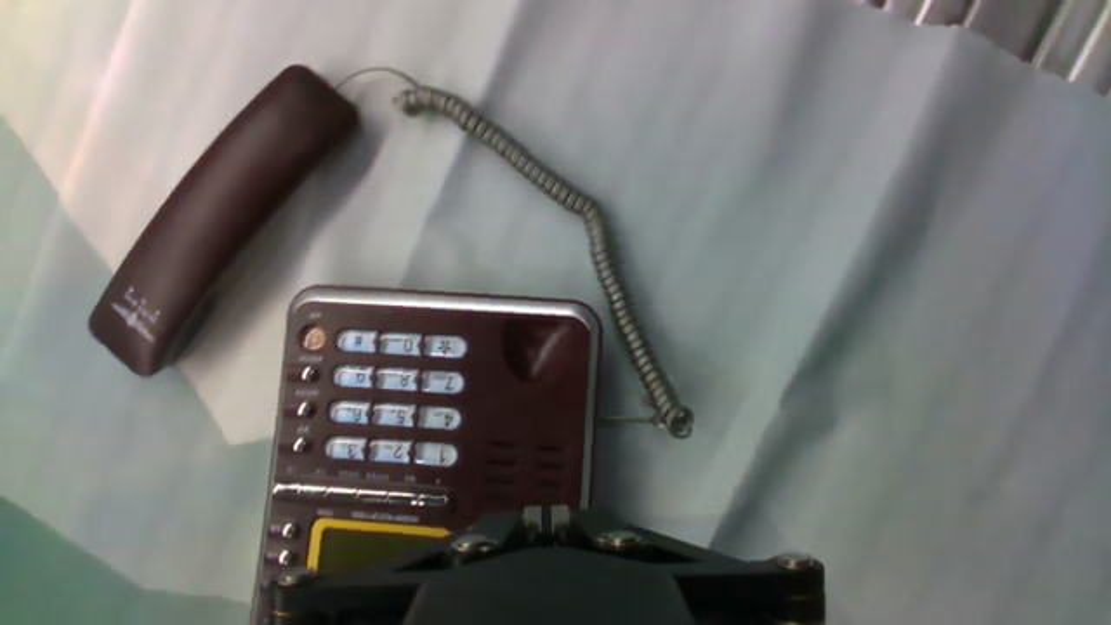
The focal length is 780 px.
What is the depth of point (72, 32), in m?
0.420
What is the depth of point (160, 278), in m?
0.390
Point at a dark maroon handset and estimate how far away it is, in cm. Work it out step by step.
Position in the image: (299, 118)
Edges: (112, 351), (326, 83)
Size in the image = sqrt((326 - 112)**2 + (351 - 83)**2) = 343 px
Real size ~ 17.4 cm
Distance from the camera = focal length * real size / size in the image = 780 * 17.4 / 343 = 39.6 cm
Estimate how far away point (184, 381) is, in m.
0.427
